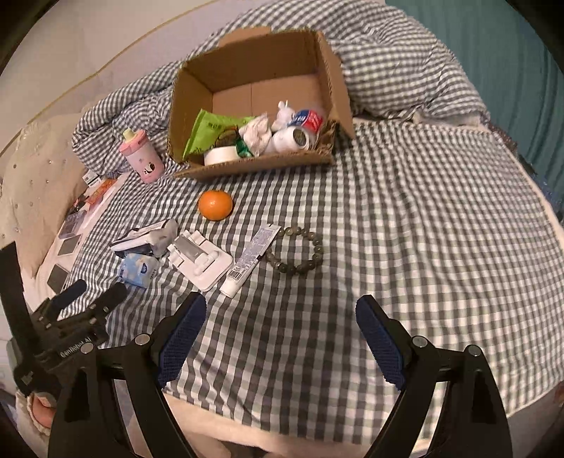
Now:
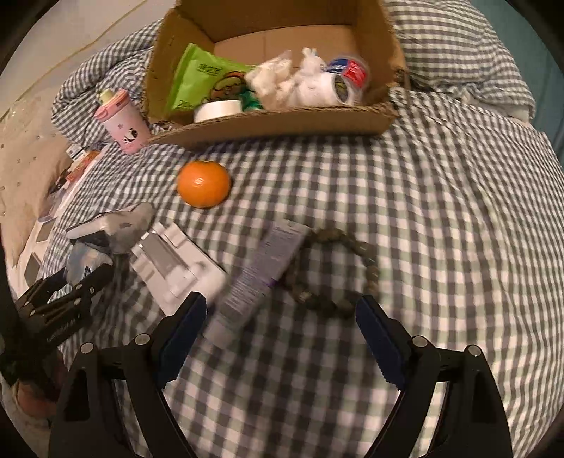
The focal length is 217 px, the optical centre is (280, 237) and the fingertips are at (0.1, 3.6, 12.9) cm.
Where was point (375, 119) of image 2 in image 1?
[322, 157]
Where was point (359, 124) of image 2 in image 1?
[313, 159]
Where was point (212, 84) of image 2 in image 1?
[217, 135]
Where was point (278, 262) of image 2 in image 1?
[262, 246]
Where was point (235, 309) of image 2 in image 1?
[238, 272]
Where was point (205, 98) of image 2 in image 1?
[212, 145]
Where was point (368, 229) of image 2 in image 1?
[317, 225]
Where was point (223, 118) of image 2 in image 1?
[227, 163]
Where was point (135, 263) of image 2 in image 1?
[170, 256]
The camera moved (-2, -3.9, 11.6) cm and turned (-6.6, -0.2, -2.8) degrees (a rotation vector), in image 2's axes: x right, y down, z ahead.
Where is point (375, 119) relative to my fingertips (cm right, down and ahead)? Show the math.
Same point in image 1: (322, 157)
Lens distortion: too large to triangulate
Estimated depth ≈ 16.5 cm
Right of the camera ≈ 8.8 cm
Down from the camera ≈ -10.8 cm
From the fingertips = (right, down, depth) - fingertips = (8.8, -10.8, 16.5) - (0.1, 3.6, 12.9) = (8.7, -14.4, 3.6) cm
Between the fingers? no
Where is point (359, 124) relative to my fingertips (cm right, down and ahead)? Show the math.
Same point in image 1: (313, 159)
Lens distortion: too large to triangulate
Estimated depth ≈ 18.6 cm
Right of the camera ≈ 8.0 cm
Down from the camera ≈ -11.3 cm
From the fingertips = (right, down, depth) - fingertips = (8.0, -11.3, 18.6) - (0.1, 3.6, 12.9) = (7.9, -14.9, 5.7) cm
Between the fingers? no
